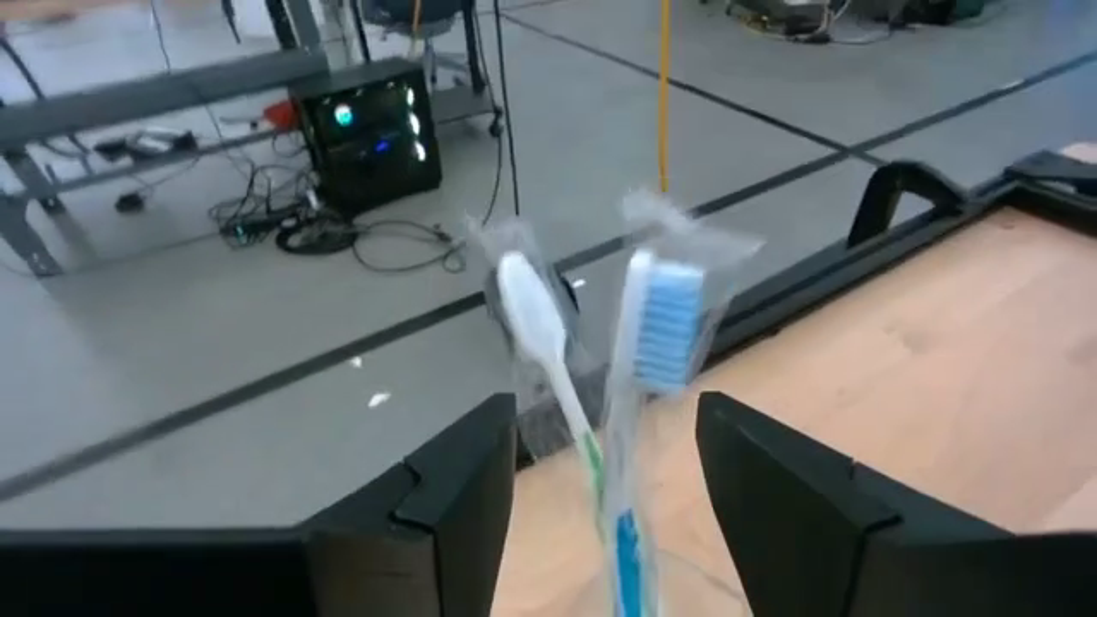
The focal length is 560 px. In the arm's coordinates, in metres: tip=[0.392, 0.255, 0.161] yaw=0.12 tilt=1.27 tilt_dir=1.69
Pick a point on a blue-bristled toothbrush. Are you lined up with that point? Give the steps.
Blue-bristled toothbrush: at (664, 283)
Where the gripper would land if lowered vertically: below the image
Gap right in the image ≈ 0.014 m
Gap up in the image ≈ 0.027 m
Image right, in the arm's axes = (cos(yaw), sin(yaw)) = (cos(0.12), sin(0.12)) = (0.993, 0.120)
Image up, in the arm's axes = (-sin(yaw), cos(yaw)) = (-0.120, 0.993)
Move = gap right × image right + gap up × image up = 0.014 × (0.993, 0.120) + 0.027 × (-0.120, 0.993) = (0.011, 0.028) m
Goal = tip + move = (0.392, 0.255) + (0.011, 0.028) = (0.403, 0.283) m
Length of the move = √(0.011² + 0.028²) = 0.030 m
Lined up (within 0.02 m)? 0.030 ≥ 0.02, so no
